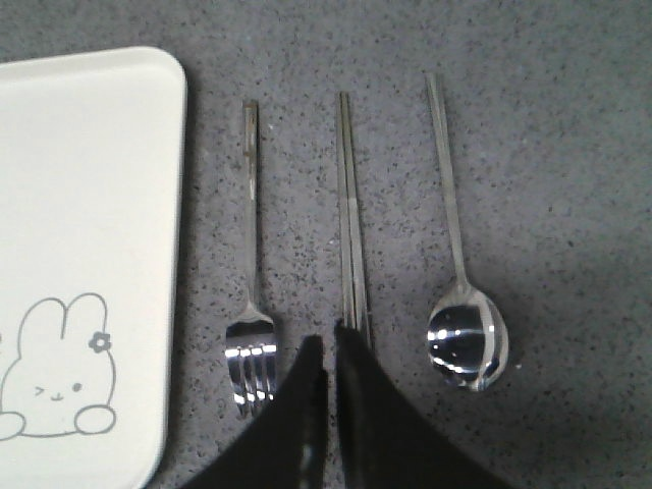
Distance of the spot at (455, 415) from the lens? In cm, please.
23.1 centimeters.

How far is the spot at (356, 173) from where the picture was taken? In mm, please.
284 millimeters.

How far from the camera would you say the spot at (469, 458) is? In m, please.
0.067 meters.

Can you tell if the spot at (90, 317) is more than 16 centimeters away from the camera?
Yes.

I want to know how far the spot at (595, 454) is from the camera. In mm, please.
219 millimeters.

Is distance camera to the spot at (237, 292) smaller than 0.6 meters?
Yes.

